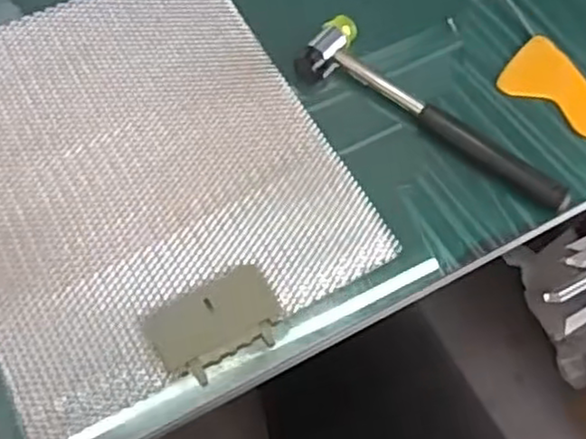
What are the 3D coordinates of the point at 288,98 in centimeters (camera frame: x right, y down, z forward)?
(-0.2, -9.9, 58.0)

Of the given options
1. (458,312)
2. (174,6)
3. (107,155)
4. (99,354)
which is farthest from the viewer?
(458,312)

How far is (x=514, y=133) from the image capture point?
98.0 centimetres

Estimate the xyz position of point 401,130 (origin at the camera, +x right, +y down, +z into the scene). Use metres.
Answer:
(0.088, -0.072, 0.571)

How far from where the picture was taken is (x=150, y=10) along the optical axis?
61.7 centimetres

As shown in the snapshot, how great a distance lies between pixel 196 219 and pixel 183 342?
0.092m

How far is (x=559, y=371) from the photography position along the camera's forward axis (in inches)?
47.27

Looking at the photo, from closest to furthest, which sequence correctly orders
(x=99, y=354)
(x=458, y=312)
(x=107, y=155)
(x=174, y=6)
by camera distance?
(x=99, y=354), (x=107, y=155), (x=174, y=6), (x=458, y=312)

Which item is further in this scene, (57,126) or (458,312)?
(458,312)

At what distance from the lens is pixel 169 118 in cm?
57.5

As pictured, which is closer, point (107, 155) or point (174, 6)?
point (107, 155)

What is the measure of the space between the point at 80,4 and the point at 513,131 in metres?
0.611

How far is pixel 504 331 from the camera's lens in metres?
1.187

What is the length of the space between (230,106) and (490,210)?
0.223 m

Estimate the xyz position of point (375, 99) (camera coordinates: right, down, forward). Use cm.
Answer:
(6.9, -9.9, 58.6)

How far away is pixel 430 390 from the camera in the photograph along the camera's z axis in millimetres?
687

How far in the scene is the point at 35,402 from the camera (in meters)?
0.478

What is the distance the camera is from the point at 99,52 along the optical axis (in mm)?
598

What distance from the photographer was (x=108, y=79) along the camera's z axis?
589 mm

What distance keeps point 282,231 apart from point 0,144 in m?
0.225

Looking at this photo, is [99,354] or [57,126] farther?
[57,126]

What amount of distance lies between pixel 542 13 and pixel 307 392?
0.497m

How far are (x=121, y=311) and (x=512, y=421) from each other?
84.7 cm
